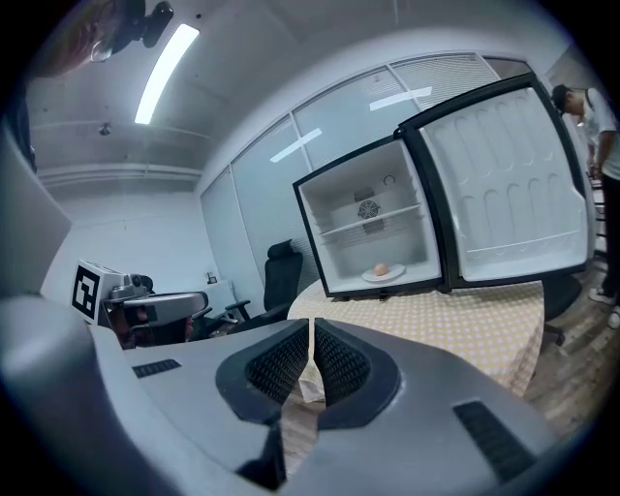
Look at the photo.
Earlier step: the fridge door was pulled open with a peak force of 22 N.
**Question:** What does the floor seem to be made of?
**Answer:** Wood or wood-look planks

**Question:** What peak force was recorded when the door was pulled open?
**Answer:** The peak force recorded was 22 N.

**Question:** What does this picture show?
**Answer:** A wide-angle view past a gripper's fingers shows an open mini fridge on a covered table in an office-like room, with an egg-like item on a plate inside the fridge.

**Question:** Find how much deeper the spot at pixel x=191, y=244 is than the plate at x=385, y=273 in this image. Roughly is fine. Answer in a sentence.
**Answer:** The spot at pixel x=191, y=244 sits deeper in the scene than the plate at x=385, y=273, by 5 feet.

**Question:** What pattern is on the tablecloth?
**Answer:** A yellow and white check

